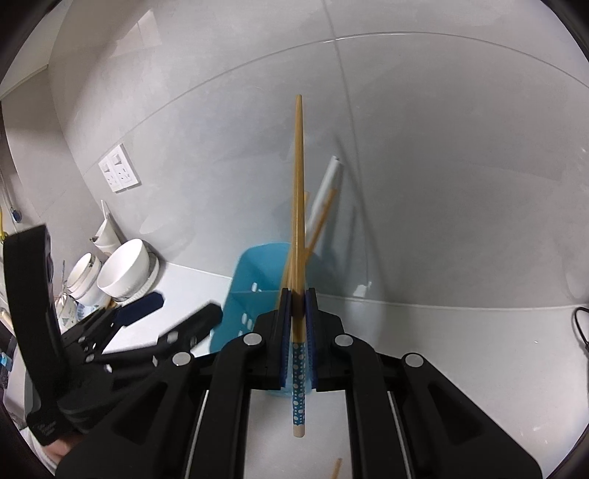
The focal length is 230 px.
camera depth of pixel (133, 185) (inches): 13.9
pixel (116, 149) z-depth (inches): 11.3
deeper object, pixel (397, 290) vs pixel (124, 264): pixel (124, 264)
